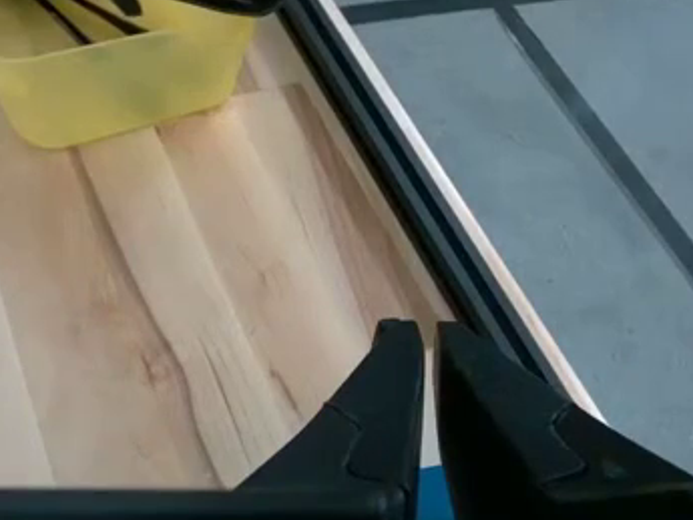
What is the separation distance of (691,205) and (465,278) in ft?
4.942

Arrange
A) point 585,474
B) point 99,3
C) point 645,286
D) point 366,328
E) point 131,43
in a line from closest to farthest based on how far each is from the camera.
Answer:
point 585,474 < point 131,43 < point 366,328 < point 99,3 < point 645,286

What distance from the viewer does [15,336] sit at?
27.2 centimetres

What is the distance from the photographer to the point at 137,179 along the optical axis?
32.1 cm

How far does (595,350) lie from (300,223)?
1.133 m

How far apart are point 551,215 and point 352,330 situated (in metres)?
1.256

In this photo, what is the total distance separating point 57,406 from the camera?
261 mm

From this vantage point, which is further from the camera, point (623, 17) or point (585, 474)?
point (623, 17)

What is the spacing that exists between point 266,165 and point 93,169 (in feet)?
0.273

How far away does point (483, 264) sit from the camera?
0.315 metres

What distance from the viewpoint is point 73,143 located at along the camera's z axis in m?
0.319

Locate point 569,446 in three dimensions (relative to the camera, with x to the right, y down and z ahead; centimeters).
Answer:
(2.3, 1.9, 6.6)

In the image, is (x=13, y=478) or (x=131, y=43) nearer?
(x=13, y=478)

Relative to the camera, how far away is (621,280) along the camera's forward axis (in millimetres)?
1413

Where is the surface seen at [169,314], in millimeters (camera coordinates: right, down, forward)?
(-76, 23, 290)

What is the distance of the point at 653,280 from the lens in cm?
143.2

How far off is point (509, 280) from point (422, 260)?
44 millimetres

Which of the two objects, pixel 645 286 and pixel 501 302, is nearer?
pixel 501 302

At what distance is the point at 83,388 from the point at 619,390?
121.2 centimetres

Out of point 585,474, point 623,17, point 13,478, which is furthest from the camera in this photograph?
point 623,17

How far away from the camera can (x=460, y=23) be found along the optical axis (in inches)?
68.79

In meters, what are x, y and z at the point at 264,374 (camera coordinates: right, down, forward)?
(-0.035, 0.049, 0.284)

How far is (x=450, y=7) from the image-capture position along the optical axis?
1.779m
